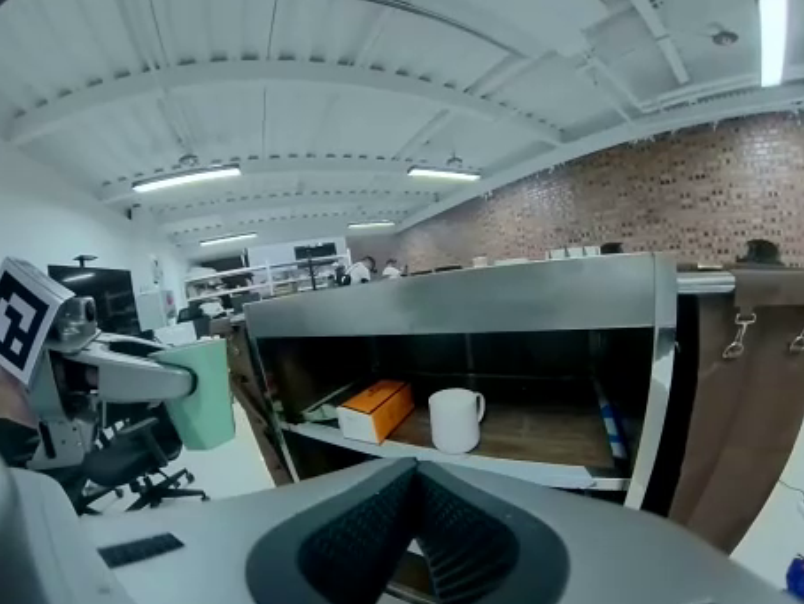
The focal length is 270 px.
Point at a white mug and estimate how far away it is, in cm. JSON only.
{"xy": [454, 420], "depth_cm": 42.6}
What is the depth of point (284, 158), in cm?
275.7
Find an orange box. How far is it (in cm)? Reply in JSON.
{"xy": [374, 410], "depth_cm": 48.6}
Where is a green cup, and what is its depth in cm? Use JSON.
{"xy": [206, 395], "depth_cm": 18.4}
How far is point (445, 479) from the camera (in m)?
0.09
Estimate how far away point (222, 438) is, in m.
0.20
